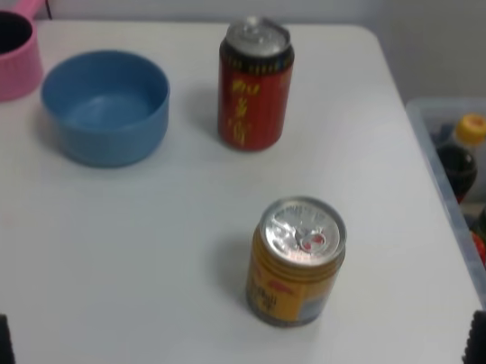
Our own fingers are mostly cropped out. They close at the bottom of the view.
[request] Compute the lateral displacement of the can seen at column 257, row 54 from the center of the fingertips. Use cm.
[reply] right: 1.9
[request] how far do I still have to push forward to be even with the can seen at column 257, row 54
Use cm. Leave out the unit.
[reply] 36.8
